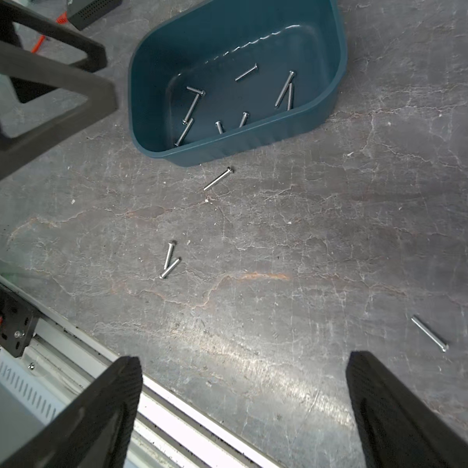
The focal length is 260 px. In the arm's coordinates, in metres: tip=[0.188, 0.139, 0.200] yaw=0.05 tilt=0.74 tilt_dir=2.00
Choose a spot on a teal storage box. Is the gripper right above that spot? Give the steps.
Teal storage box: pixel (211, 43)
Where the gripper would land: (304, 319)
Gap right in the picture ≈ -0.102 m
Gap up in the picture ≈ 0.322 m
Picture right, in the arm's axes = (cos(yaw), sin(yaw)) = (cos(0.05), sin(0.05)) = (0.999, 0.050)
Picture up, in the arm's axes = (-sin(yaw), cos(yaw)) = (-0.050, 0.999)
Move = gap right × picture right + gap up × picture up = -0.102 × (0.999, 0.050) + 0.322 × (-0.050, 0.999) = (-0.118, 0.317) m
Target = tip + move = (0.188, 0.139) + (-0.118, 0.317) = (0.070, 0.456) m
Length of the move = √((-0.118)² + 0.317²) = 0.338 m
Lined up (within 0.02 m)? 0.338 ≥ 0.02, so no
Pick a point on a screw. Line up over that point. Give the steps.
Screw: pixel (292, 73)
Where the gripper would land: (304, 319)
Gap right in the picture ≈ -0.001 m
Gap up in the picture ≈ 0.263 m
Picture right, in the arm's axes = (cos(yaw), sin(yaw)) = (cos(0.05), sin(0.05)) = (0.999, 0.050)
Picture up, in the arm's axes = (-sin(yaw), cos(yaw)) = (-0.050, 0.999)
Move = gap right × picture right + gap up × picture up = -0.001 × (0.999, 0.050) + 0.263 × (-0.050, 0.999) = (-0.014, 0.263) m
Target = tip + move = (0.188, 0.139) + (-0.014, 0.263) = (0.174, 0.402) m
Length of the move = √((-0.014)² + 0.263²) = 0.263 m
Lined up before moving (within 0.02 m)? 0.263 ≥ 0.02, so no
